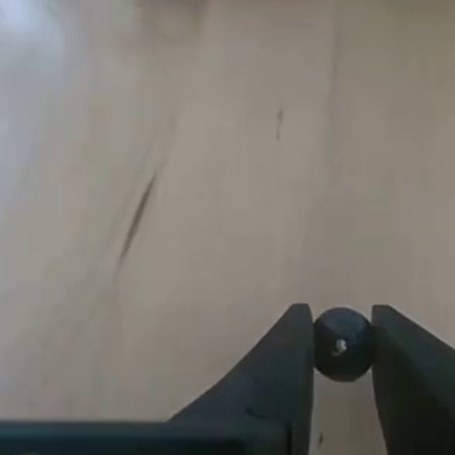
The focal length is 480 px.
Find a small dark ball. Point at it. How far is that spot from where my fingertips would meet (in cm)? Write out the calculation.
Where the fingertips would meet: at (340, 340), depth: about 10.9 cm
Small dark ball: at (343, 352), depth: about 10.0 cm
Ahead = object depth - fingertip depth = 10.0 - 10.9 = -0.9 cm
Right of the fingertips: about 0.0 cm
Down from the fingertips: about 0.1 cm
Total distance = sqrt(ahead^2 + right^2 + down^2) = sqrt((-0.9)^2 + 0.0^2 + 0.1^2) = 0.9 cm
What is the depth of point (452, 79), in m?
0.155
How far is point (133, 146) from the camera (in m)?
0.160
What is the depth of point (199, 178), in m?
0.152
